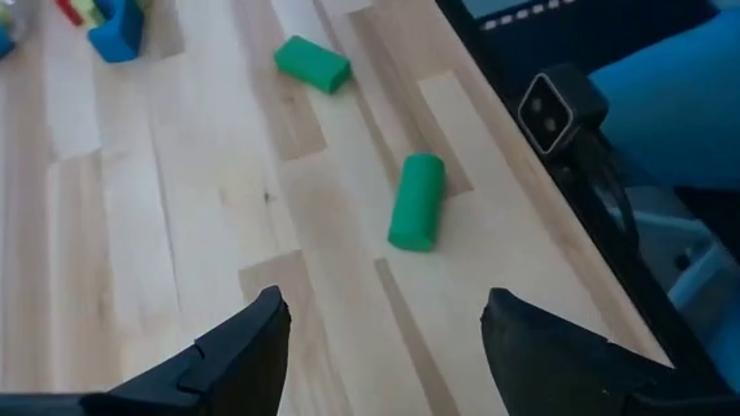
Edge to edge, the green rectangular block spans 34mm.
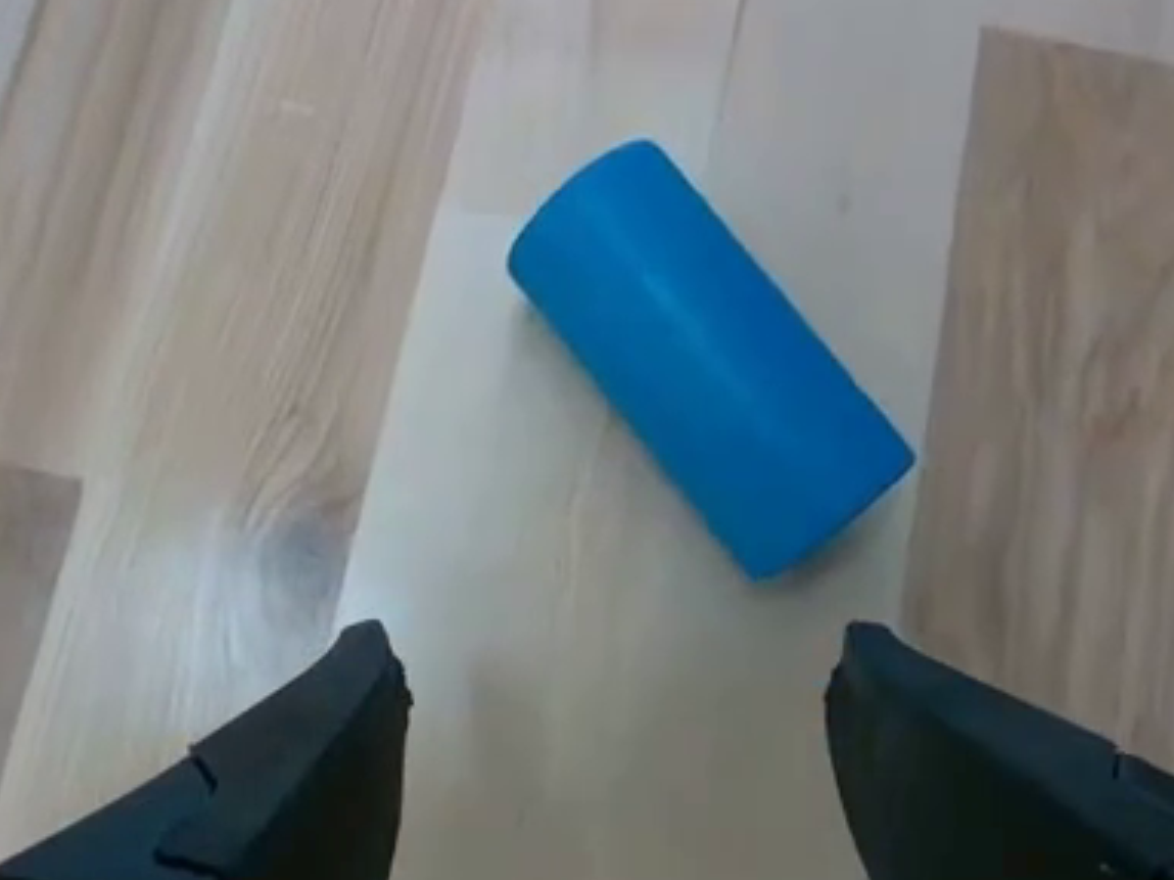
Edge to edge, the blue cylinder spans 28mm.
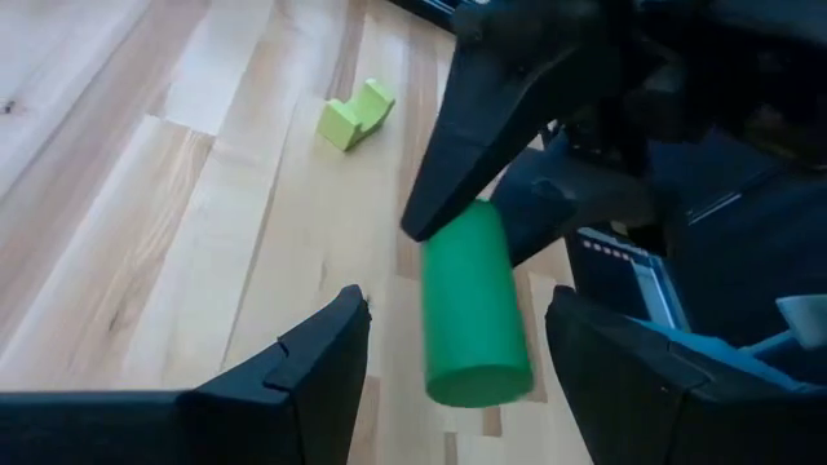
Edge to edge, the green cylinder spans 29mm.
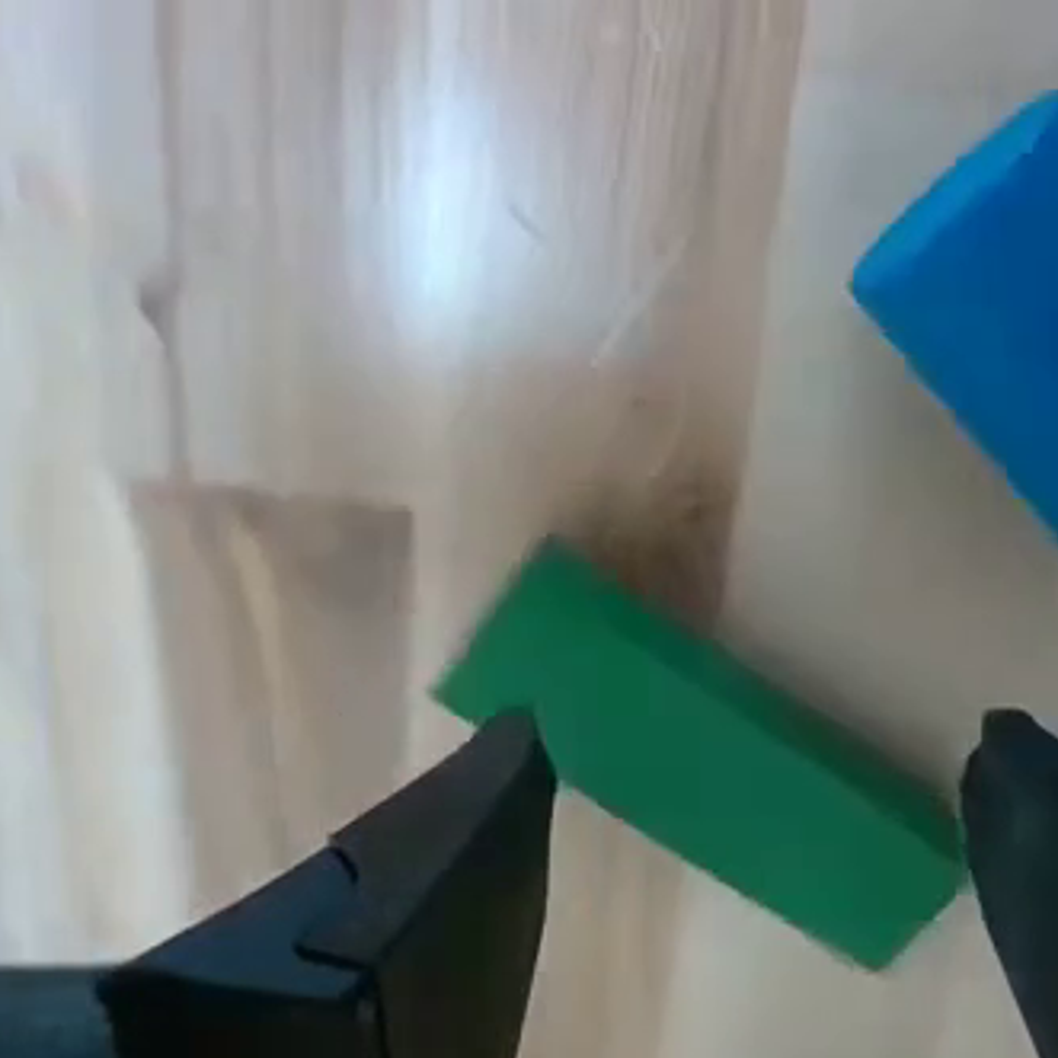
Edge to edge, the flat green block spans 27mm.
